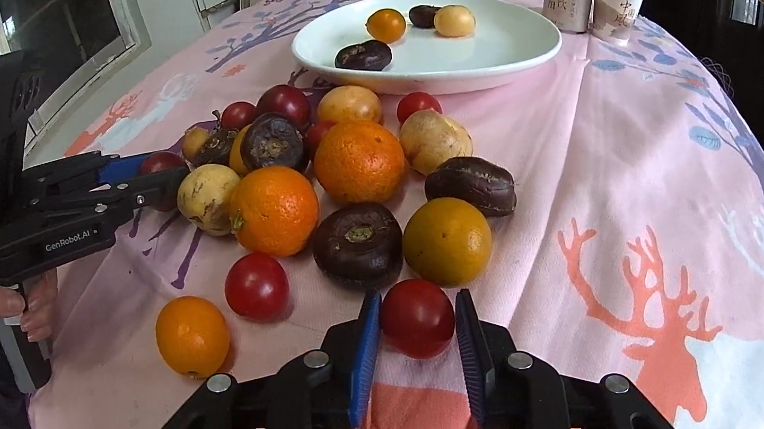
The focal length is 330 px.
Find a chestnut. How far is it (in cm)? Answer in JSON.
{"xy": [358, 245], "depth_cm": 13.9}
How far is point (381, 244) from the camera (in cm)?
14.0
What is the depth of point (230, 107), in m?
0.213
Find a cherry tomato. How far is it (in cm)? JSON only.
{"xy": [417, 322], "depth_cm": 10.7}
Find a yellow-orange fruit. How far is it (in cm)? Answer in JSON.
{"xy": [446, 242], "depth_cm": 12.3}
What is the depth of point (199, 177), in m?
0.145
